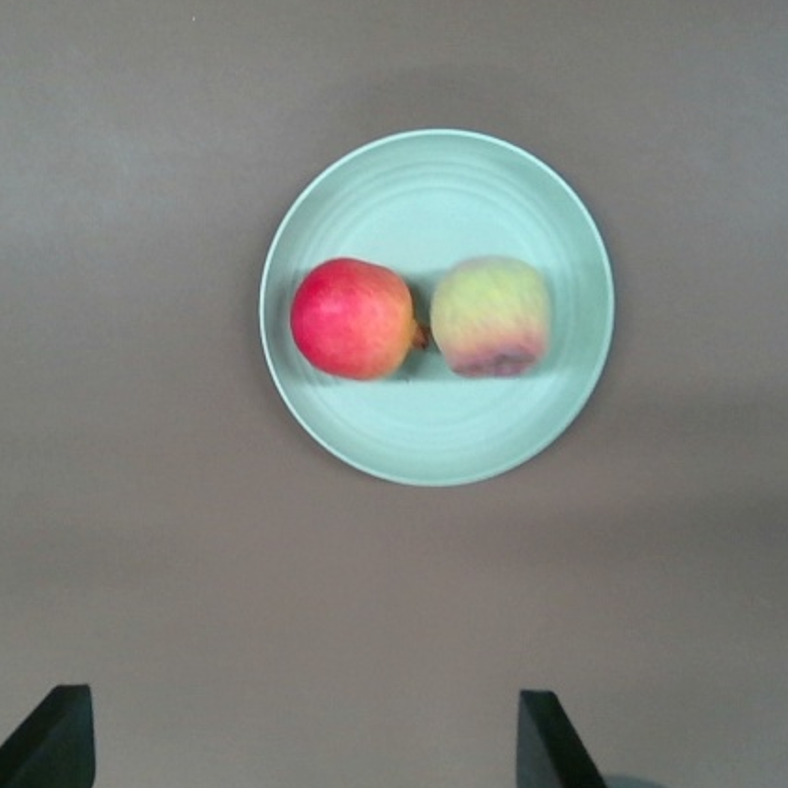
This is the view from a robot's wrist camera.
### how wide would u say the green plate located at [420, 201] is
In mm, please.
My estimate is 227 mm.

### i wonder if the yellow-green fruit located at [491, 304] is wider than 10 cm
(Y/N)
N

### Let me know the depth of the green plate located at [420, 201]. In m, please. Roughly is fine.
It's 0.47 m away.

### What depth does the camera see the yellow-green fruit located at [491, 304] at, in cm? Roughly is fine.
40 cm, roughly.

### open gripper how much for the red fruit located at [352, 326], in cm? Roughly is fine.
Something like 7 cm.

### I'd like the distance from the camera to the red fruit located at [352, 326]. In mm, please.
It's 419 mm away.

